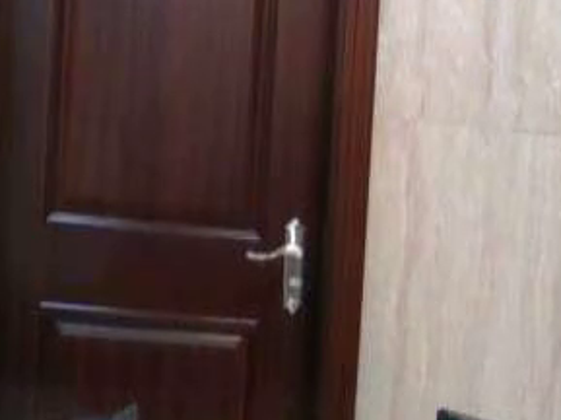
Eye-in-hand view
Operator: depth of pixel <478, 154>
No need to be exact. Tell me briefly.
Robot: Estimated at 4 feet.
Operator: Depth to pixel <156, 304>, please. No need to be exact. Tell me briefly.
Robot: 4 feet from the camera.
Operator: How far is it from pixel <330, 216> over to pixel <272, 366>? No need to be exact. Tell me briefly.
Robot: About 1 foot apart.
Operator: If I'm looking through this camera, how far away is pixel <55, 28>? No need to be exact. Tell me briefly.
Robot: 4 feet.
